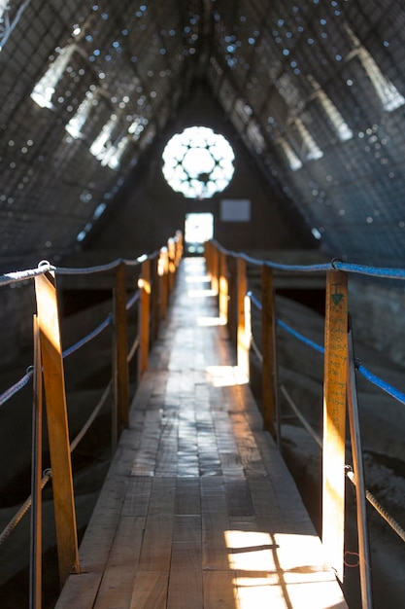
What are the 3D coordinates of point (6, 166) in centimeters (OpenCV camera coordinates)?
(-322, -226, 1135)

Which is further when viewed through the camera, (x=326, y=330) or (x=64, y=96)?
(x=64, y=96)

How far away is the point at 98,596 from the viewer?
2.60m

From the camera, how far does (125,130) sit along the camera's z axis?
18.3 m

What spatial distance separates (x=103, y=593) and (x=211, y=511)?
0.89 metres

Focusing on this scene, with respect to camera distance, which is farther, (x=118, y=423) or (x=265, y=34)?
(x=265, y=34)

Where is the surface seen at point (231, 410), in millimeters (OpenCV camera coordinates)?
(226, 818, 5367)

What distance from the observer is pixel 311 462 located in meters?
5.70

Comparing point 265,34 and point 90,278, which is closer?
point 265,34

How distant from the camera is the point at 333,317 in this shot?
2.67 m

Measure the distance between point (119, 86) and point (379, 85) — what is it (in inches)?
248

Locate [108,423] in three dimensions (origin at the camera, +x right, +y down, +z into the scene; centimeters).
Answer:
(-87, 110, 640)

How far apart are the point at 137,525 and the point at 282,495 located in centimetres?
80

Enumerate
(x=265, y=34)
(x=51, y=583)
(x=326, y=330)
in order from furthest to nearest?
(x=265, y=34), (x=51, y=583), (x=326, y=330)

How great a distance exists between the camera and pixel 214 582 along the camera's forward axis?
2.71 m

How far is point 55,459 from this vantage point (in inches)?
108

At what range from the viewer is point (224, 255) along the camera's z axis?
33.9ft

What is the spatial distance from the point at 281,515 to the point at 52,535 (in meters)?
1.94

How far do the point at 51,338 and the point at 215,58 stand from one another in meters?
19.7

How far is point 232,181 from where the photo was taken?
2427 centimetres

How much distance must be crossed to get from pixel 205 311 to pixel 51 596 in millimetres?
7802

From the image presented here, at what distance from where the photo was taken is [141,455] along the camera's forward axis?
4230mm

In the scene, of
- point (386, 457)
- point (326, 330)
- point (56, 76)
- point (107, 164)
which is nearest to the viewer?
point (326, 330)
